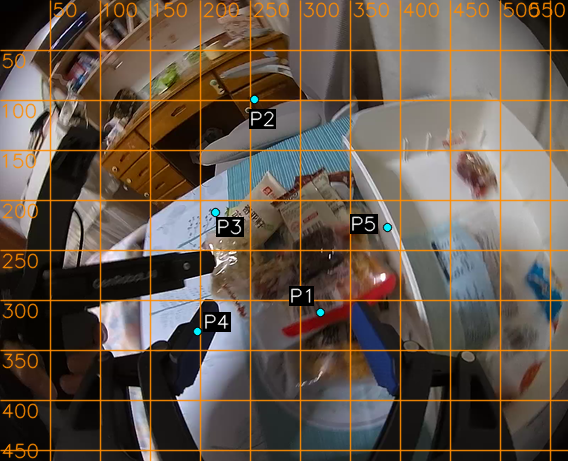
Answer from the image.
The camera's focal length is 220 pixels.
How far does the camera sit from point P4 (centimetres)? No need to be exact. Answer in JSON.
{"answer_cm": 10}

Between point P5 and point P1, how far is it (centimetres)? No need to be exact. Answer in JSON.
{"answer_cm": 8}

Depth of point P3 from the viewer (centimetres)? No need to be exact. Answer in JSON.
{"answer_cm": 32}

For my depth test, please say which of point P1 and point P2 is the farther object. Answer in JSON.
{"answer": "point P2"}

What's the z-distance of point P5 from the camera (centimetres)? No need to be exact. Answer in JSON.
{"answer_cm": 14}

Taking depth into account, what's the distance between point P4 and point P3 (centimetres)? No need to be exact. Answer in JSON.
{"answer_cm": 25}

